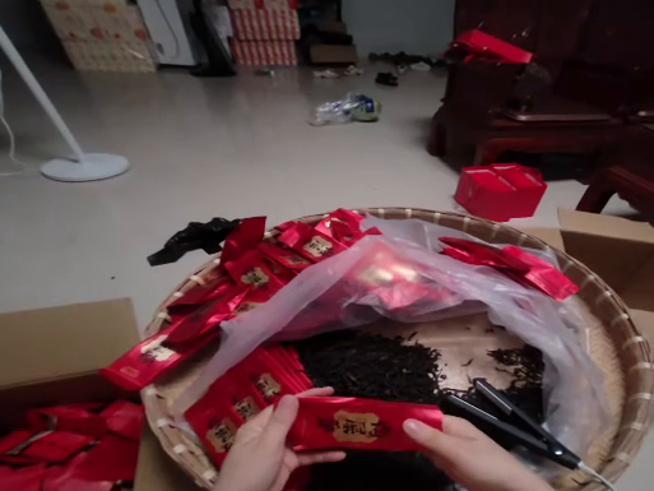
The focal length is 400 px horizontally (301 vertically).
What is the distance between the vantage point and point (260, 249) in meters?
0.661

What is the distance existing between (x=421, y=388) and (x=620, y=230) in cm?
100.0

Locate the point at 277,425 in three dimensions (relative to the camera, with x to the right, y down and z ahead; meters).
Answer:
(-0.044, 0.202, 0.323)

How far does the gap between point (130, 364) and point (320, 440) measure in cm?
29.0

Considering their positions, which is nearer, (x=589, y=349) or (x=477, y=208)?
(x=589, y=349)

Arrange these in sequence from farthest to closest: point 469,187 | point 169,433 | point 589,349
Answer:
point 469,187
point 589,349
point 169,433

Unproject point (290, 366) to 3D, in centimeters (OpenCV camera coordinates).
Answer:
(-4.7, 20.4, 49.8)

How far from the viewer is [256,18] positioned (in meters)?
4.341

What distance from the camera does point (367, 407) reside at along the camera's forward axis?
0.327m

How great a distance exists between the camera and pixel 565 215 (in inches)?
44.34

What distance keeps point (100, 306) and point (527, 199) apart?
5.088ft

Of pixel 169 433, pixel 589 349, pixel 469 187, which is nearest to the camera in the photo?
pixel 169 433

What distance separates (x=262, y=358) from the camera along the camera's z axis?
0.515 metres

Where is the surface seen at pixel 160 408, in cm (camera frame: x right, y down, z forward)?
(-19.5, 25.3, 47.2)

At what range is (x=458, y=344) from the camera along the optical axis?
0.533 meters

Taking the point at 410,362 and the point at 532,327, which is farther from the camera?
the point at 410,362

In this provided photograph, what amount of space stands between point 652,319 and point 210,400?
809mm

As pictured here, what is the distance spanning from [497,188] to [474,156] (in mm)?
419

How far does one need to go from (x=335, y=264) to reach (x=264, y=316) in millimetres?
117

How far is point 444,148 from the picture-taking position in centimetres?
216.7

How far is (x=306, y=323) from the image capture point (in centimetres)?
50.5

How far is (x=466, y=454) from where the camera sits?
27.1 cm
